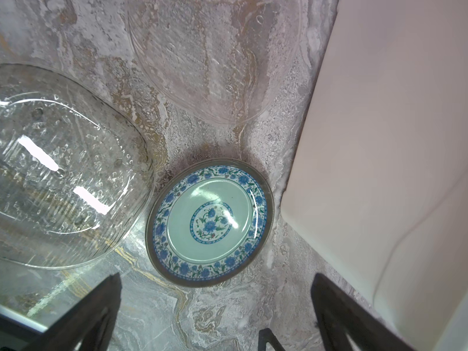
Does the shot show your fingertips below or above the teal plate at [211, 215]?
below

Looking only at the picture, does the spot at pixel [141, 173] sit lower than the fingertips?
no

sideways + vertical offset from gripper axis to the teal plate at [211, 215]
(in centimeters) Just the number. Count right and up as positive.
-0.3, -5.9

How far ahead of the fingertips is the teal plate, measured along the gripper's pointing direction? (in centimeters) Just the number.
12.5

